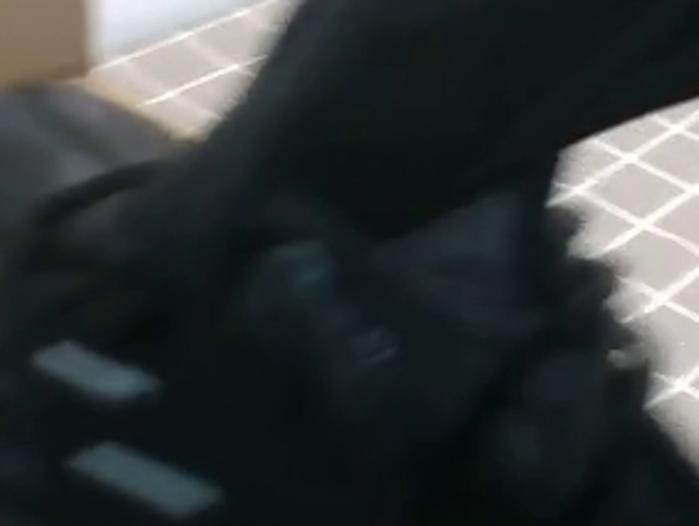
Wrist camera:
Query: How far away from the viewer does point [437, 318] sit? Answer in a sentence.
Result: Point [437, 318] is at a depth of 0.216 m.
Query: distance camera point [229, 155]
Answer in a sentence.
Result: From the viewpoint of this photo, point [229, 155] is 0.213 m away.
Query: How far off is point [8, 403] from whoever took this picture? Answer in a sentence.
Result: From the lens, point [8, 403] is about 0.222 m away.
Query: I'd like the distance from the camera to point [125, 318]. Answer in a sentence.
Result: Point [125, 318] sits 0.214 m from the camera.
